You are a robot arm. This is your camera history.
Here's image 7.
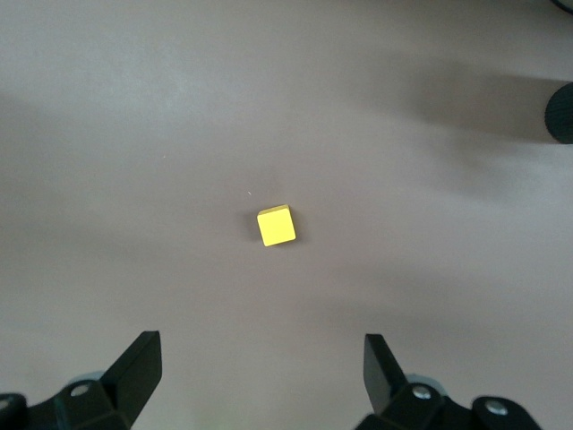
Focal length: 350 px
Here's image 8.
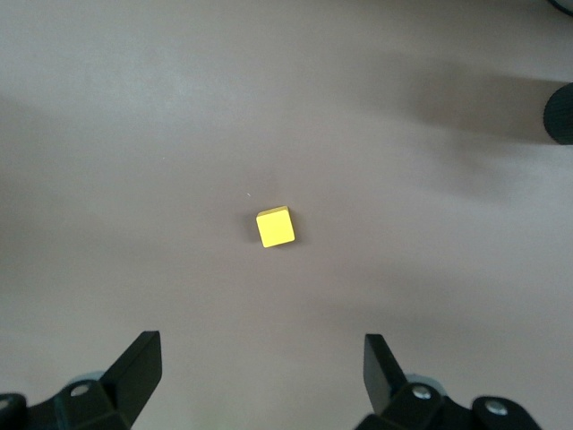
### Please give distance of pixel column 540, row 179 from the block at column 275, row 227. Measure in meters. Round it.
0.44

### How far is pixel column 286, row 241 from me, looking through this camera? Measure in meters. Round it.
0.53

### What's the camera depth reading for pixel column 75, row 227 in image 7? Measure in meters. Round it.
0.58

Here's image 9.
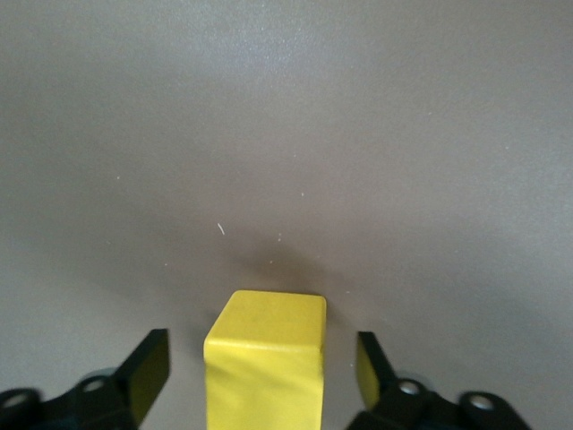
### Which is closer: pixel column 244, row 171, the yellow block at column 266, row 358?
yellow block at column 266, row 358

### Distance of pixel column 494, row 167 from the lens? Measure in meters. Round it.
0.16

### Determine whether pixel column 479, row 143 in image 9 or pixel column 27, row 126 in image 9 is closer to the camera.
pixel column 479, row 143 in image 9

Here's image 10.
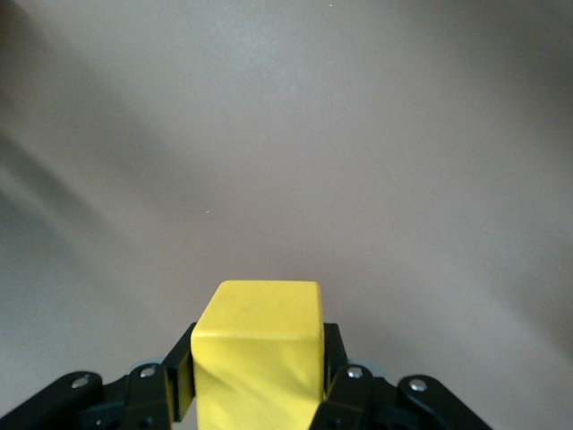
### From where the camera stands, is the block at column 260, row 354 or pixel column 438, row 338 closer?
block at column 260, row 354

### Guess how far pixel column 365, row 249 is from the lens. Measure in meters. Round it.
0.38

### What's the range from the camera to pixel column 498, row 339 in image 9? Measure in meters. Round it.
0.17

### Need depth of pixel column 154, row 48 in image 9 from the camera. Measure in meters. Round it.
0.17

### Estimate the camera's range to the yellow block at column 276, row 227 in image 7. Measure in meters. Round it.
0.53

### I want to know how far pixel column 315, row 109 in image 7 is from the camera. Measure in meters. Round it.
0.55

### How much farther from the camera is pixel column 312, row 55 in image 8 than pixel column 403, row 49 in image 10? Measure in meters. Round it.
0.19

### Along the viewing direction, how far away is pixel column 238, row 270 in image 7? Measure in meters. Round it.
0.59

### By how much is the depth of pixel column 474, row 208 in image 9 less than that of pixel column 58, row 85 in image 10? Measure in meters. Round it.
0.24

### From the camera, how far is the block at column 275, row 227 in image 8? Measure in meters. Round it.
0.53

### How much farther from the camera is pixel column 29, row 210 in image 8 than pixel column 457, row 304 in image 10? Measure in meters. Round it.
0.20

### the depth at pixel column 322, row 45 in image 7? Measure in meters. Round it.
0.53

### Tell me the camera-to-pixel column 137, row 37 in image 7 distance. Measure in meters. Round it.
0.53

